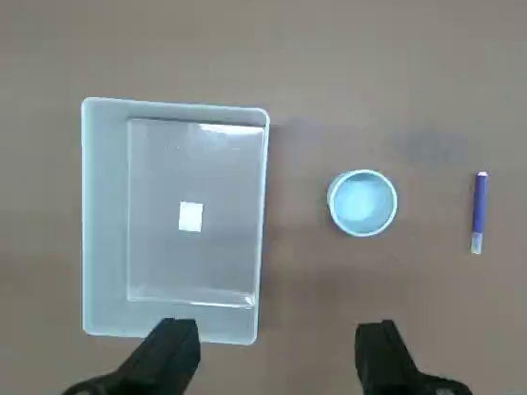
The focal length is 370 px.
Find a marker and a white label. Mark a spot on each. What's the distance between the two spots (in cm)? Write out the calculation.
Marker: at (478, 219), depth ≈ 58.6 cm
White label: at (191, 211), depth ≈ 58.6 cm
Offset in the image plane ≈ 45.9 cm
Depth offset = 58.6 − 58.6 = 0.0 cm
Straight-line distance = √(offset in the image plane² + depth offset²) = √(45.9² + 0.0²) = 45.9 cm
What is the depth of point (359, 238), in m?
0.596
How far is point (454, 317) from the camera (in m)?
0.616
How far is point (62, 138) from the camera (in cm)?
56.9
